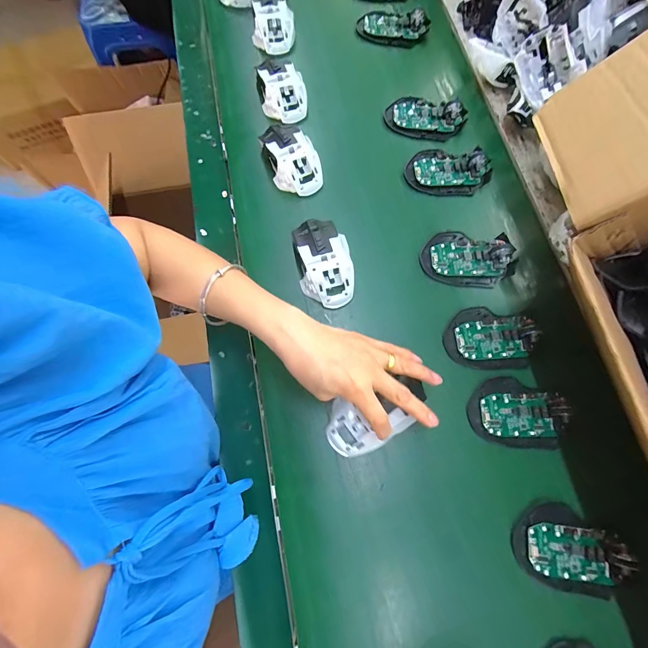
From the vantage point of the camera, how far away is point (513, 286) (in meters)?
0.460

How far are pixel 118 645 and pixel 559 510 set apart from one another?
15.18 inches

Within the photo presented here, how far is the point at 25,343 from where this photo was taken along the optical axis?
0.164 meters

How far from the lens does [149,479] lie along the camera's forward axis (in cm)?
22.4

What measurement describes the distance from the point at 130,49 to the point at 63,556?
4.070 feet

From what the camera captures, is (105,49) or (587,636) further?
(105,49)

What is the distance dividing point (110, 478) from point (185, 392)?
0.084m

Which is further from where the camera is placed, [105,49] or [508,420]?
[105,49]

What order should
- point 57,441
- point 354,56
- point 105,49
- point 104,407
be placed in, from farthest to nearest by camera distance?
point 105,49, point 354,56, point 104,407, point 57,441

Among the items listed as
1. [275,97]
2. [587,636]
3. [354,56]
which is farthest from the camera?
[354,56]

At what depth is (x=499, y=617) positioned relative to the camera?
0.331 metres

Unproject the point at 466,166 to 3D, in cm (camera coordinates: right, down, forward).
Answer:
(19.3, -21.3, 45.0)

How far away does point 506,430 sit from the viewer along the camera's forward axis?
360 mm

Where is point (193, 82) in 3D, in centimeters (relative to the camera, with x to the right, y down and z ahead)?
(-19.1, -35.5, 49.6)

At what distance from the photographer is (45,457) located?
17.1 centimetres

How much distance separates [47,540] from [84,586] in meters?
0.033

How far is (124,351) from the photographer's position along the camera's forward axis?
0.225 m

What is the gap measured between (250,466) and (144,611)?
156mm

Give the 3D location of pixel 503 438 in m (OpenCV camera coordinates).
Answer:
(0.194, 0.123, 0.360)

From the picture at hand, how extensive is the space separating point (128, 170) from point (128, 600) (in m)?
1.001

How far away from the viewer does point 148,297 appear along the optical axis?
0.270m

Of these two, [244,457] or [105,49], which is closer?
[244,457]

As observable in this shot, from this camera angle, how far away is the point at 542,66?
1.493 feet
